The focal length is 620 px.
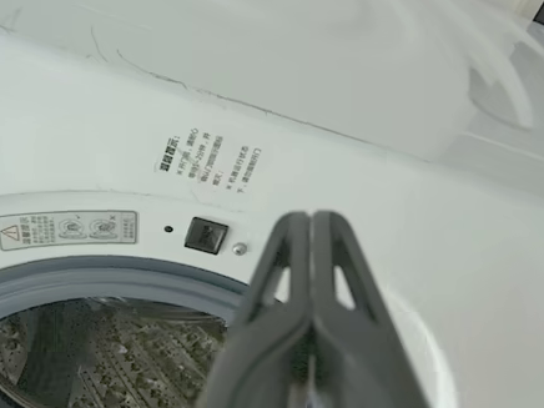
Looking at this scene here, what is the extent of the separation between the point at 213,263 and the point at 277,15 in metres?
0.18

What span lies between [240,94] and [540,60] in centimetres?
45.5

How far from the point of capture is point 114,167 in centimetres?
32.2

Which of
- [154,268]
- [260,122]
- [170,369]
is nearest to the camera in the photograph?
[260,122]

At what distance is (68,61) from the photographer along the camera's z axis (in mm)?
289

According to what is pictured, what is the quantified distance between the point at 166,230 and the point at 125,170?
62mm

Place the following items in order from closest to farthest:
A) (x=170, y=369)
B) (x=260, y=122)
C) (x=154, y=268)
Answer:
1. (x=260, y=122)
2. (x=154, y=268)
3. (x=170, y=369)

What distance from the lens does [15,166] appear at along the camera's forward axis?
321mm

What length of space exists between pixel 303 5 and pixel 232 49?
146 mm

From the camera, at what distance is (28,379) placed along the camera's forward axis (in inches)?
28.26

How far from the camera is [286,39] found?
1.309ft

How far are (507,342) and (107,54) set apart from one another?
1.020ft

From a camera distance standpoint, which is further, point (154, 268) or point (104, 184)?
point (154, 268)

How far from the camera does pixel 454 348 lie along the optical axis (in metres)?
0.41

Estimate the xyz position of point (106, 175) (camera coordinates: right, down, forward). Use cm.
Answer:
(-8.6, -1.5, 32.4)

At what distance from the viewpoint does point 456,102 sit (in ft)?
1.38

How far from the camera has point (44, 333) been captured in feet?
2.65

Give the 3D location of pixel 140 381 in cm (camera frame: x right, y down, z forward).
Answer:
(-17.6, 23.7, 83.2)

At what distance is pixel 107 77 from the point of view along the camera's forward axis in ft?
0.96

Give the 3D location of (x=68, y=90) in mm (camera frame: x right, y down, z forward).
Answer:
(-97, -55, 297)

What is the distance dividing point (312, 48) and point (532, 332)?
242 millimetres
